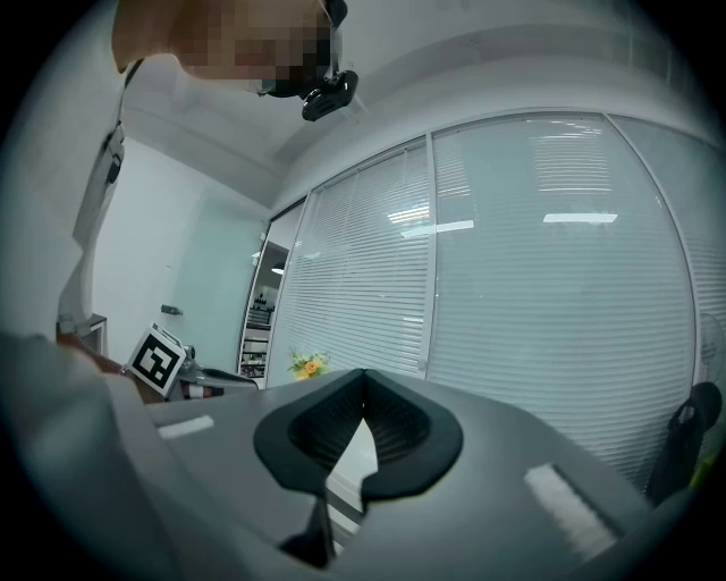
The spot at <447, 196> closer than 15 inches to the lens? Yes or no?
no
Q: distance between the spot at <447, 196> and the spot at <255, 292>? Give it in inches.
89.0
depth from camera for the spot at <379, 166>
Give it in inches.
39.7
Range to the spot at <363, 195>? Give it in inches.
39.5
